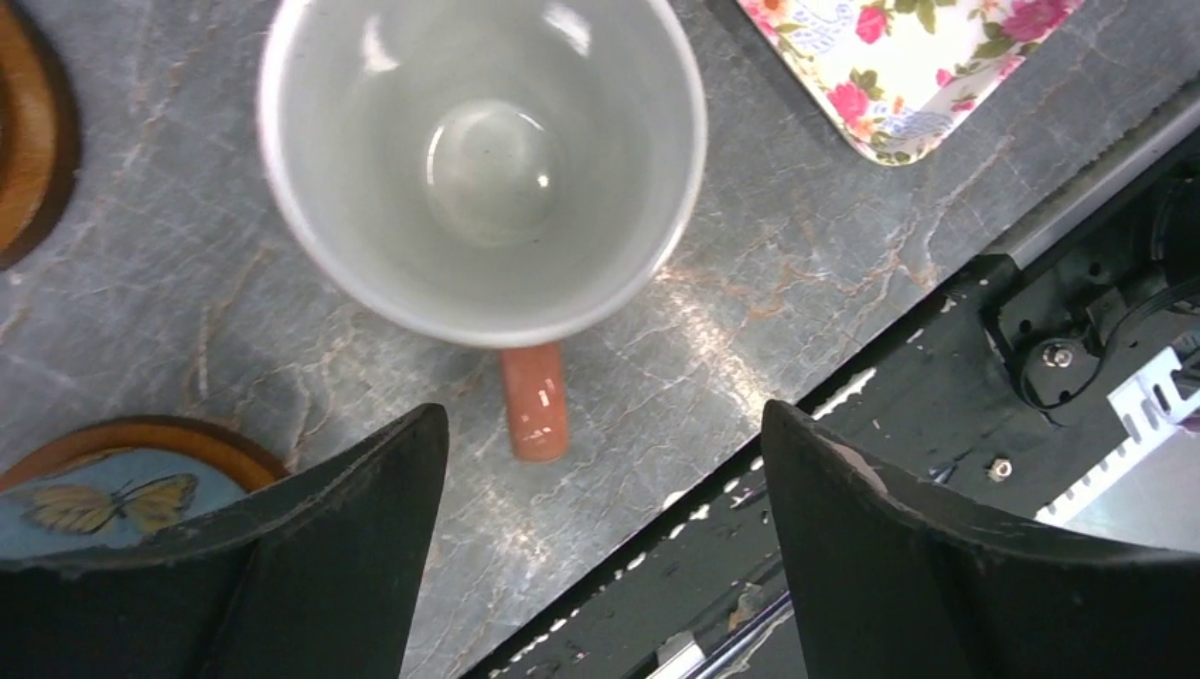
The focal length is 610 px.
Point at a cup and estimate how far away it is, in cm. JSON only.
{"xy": [486, 128], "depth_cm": 20.9}
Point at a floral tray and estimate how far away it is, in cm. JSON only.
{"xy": [897, 62], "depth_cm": 23.7}
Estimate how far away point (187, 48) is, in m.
0.197
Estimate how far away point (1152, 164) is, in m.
0.267
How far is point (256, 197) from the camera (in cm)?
20.7
